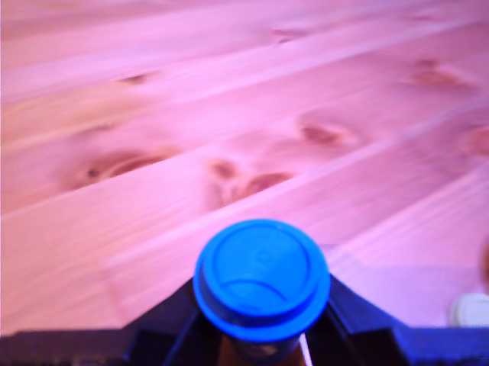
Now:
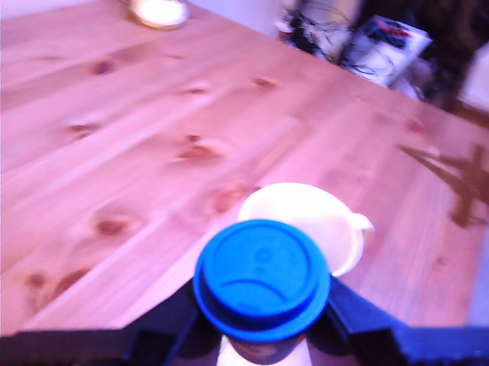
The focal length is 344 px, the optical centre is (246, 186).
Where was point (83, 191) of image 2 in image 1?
[286, 91]
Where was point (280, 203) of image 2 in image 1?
out of view
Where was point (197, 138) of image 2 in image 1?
[433, 64]
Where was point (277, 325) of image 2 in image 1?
moved
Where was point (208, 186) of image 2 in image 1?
[459, 118]
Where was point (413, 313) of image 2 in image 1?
out of view
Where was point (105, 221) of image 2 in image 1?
[314, 127]
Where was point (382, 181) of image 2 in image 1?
out of view
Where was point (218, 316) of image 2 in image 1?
on the gripper
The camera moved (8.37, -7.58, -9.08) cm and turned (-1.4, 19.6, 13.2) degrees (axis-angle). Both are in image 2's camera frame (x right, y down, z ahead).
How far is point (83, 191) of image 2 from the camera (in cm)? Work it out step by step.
In image 1: (286, 91)
Lens distortion: small
Corrected for the turn = (286, 91) rotated by (1.4, -19.6, -13.2) degrees = (143, 86)
Parallax in y = 86 - 191 = -105 px
Pixels from centre = 86 - 186 = -100 px
Depth = (focal length * move down - pixels from centre * move ahead) / parallax = (344 * (-7.58) - (-100) * (-9.08)) / (-105) = (-2607.52 - 908) / (-105) = -3515.52 / (-105) = 33.5 cm
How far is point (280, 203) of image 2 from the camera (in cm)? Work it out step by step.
In image 1: out of view, so can't triangulate
Estimated depth: about 27.3 cm
